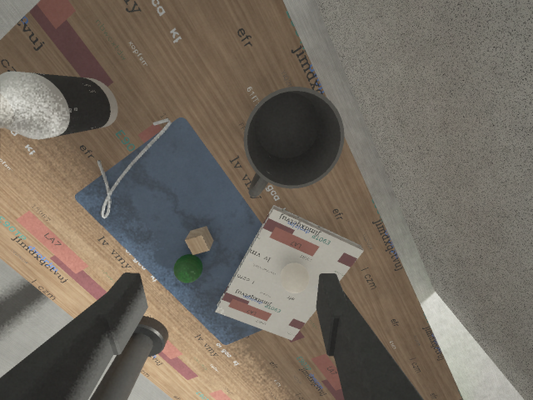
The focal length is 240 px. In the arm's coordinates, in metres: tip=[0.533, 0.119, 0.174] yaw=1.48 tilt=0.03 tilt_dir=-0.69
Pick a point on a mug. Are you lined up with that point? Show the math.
Mug: at (292, 139)
Going straight down, the gripper lands at: (256, 172)
Error right in the picture ≈ 0.040 m
Error up in the picture ≈ 0.013 m
Picture right, in the arm's axes = (cos(yaw), sin(yaw)) = (cos(1.48), sin(1.48)) = (0.091, 0.996)
Picture up, in the arm's axes = (-sin(yaw), cos(yaw)) = (-0.996, 0.091)
Move = error right × picture right + error up × picture up = 0.040 × (0.091, 0.996) + 0.013 × (-0.996, 0.091) = (-0.009, 0.041) m
New position = tip + move = (0.533, 0.119) + (-0.009, 0.041) = (0.524, 0.160) m
Length of the move = √((-0.009)² + 0.041²) = 0.042 m
Lined up (within 0.02 m)? 0.042 ≥ 0.02, so no
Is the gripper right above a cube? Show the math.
Cube: at (199, 240)
Going straight down, the gripper lands at: (256, 172)
Error right in the picture ≈ -0.089 m
Error up in the picture ≈ -0.126 m
Picture right, in the arm's axes = (cos(yaw), sin(yaw)) = (cos(1.48), sin(1.48)) = (0.091, 0.996)
Picture up, in the arm's axes = (-sin(yaw), cos(yaw)) = (-0.996, 0.091)
Move = error right × picture right + error up × picture up = -0.089 × (0.091, 0.996) + (-0.126) × (-0.996, 0.091) = (0.117, -0.100) m
New position = tip + move = (0.533, 0.119) + (0.117, -0.100) = (0.650, 0.019) m
Length of the move = √(0.117² + (-0.100)²) = 0.154 m
Lined up (within 0.02 m)? 0.154 ≥ 0.02, so no
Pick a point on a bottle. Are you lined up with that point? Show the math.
Bottle: at (53, 104)
Going straight down, the gripper lands at: (256, 172)
Error right in the picture ≈ -0.180 m
Error up in the picture ≈ 0.058 m
Picture right, in the arm's axes = (cos(yaw), sin(yaw)) = (cos(1.48), sin(1.48)) = (0.091, 0.996)
Picture up, in the arm's axes = (-sin(yaw), cos(yaw)) = (-0.996, 0.091)
Move = error right × picture right + error up × picture up = -0.180 × (0.091, 0.996) + 0.058 × (-0.996, 0.091) = (-0.074, -0.174) m
New position = tip + move = (0.533, 0.119) + (-0.074, -0.174) = (0.459, -0.055) m
Length of the move = √((-0.074)² + (-0.174)²) = 0.189 m
Lined up (within 0.02 m)? 0.189 ≥ 0.02, so no
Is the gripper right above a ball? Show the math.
Ball: at (188, 268)
Going straight down, the gripper lands at: (256, 172)
Error right in the picture ≈ -0.107 m
Error up in the picture ≈ -0.168 m
Picture right, in the arm's axes = (cos(yaw), sin(yaw)) = (cos(1.48), sin(1.48)) = (0.091, 0.996)
Picture up, in the arm's axes = (-sin(yaw), cos(yaw)) = (-0.996, 0.091)
Move = error right × picture right + error up × picture up = -0.107 × (0.091, 0.996) + (-0.168) × (-0.996, 0.091) = (0.158, -0.122) m
New position = tip + move = (0.533, 0.119) + (0.158, -0.122) = (0.691, -0.003) m
Length of the move = √(0.158² + (-0.122)²) = 0.200 m
Lined up (within 0.02 m)? 0.200 ≥ 0.02, so no
